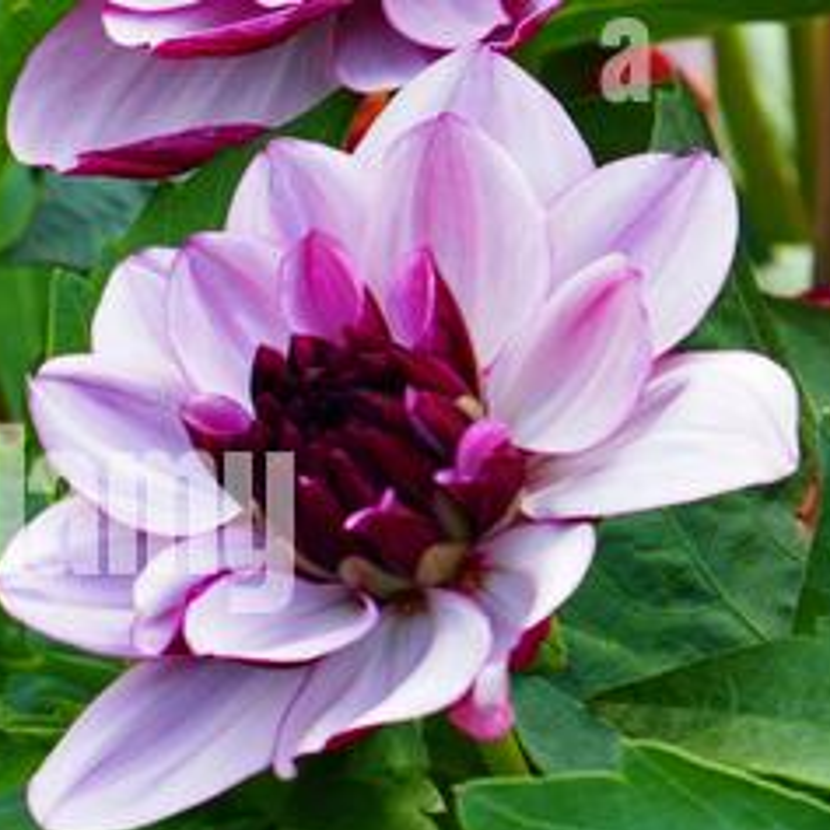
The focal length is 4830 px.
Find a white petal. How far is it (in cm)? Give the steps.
Position in the image: (681, 443)
Endpoints: (527, 509), (793, 393)
Size in the image = √((793 - 527)² + (509 - 393)²) = 290 px
Actual size ≈ 2.7 cm
Distance = focal length × actual size / size in the image = 4830 × 2.7 / 290 = 45.0 cm
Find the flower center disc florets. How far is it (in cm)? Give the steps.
Position in the image: (376, 453)
Endpoints: (253, 376), (492, 527)
Size in the image = √((492 - 253)² + (527 - 376)²) = 283 px
Actual size ≈ 2.7 cm
Distance = focal length × actual size / size in the image = 4830 × 2.7 / 283 = 46.1 cm
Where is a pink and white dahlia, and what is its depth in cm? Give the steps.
Position in the image: (393, 436)
Endpoints: (29, 793), (702, 155)
Size in the image = √((702 - 29)² + (793 - 155)²) = 927 px
Actual size ≈ 9.1 cm
Distance = focal length × actual size / size in the image = 4830 × 9.1 / 927 = 47.4 cm
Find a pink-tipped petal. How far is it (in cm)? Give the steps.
Position in the image: (162, 744)
Endpoints: (33, 810), (302, 670)
Size in the image = √((302 - 33)² + (810 - 670)²) = 303 px
Actual size ≈ 2.9 cm
Distance = focal length × actual size / size in the image = 4830 × 2.9 / 303 = 46.2 cm
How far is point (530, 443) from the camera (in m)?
0.468
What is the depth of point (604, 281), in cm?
46.7
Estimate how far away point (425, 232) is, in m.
0.478
